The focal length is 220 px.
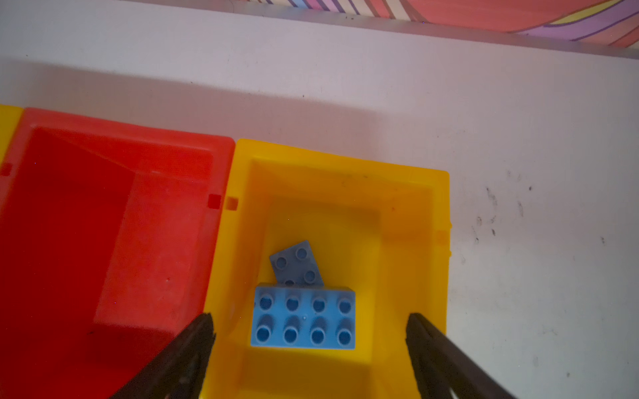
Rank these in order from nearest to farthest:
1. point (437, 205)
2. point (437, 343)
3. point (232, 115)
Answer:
1. point (437, 343)
2. point (437, 205)
3. point (232, 115)

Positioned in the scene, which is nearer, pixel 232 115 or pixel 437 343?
pixel 437 343

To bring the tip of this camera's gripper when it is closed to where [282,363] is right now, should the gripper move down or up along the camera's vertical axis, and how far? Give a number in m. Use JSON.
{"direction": "down", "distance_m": 0.066}

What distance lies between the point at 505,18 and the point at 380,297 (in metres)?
0.308

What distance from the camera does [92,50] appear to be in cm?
22.6

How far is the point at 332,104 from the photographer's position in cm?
21.8

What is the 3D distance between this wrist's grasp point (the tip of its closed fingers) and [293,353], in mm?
96

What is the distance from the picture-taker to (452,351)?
0.071 meters

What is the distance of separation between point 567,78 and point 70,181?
438 mm

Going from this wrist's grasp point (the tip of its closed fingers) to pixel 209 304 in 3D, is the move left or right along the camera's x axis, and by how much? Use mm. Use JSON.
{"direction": "left", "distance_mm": 46}

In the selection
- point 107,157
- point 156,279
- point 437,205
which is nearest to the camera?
point 437,205

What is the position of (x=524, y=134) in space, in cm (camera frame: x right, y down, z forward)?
(21.0, -5.7, 21.6)

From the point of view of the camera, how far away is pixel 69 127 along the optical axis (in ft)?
0.406

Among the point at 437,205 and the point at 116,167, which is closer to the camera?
the point at 437,205

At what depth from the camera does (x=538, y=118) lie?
8.66 inches

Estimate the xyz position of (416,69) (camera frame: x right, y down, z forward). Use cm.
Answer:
(11.1, -12.2, 22.7)

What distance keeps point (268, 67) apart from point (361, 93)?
96 millimetres

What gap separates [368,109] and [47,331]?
0.285 meters

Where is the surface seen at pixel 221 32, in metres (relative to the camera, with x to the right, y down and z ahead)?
(-0.090, -0.161, 0.232)

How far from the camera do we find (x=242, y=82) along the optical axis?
0.727ft

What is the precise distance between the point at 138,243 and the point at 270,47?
0.694 ft

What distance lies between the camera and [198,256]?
113 millimetres

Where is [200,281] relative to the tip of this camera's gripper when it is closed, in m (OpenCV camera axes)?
(-0.052, -0.012, 0.017)

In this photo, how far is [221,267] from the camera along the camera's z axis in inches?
4.39

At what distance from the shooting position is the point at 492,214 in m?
0.200

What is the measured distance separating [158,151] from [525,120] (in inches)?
12.46

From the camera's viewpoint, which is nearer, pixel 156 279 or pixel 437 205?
pixel 437 205
